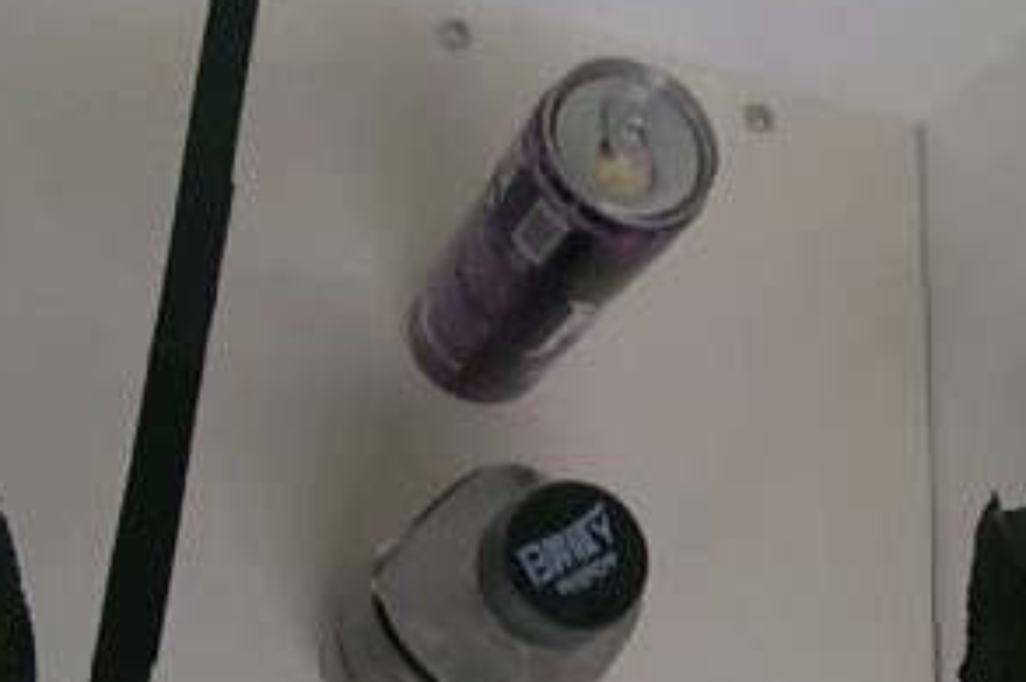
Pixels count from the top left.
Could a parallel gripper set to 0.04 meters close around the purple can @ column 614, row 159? no
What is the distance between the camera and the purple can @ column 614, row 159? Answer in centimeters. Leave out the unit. 39.4
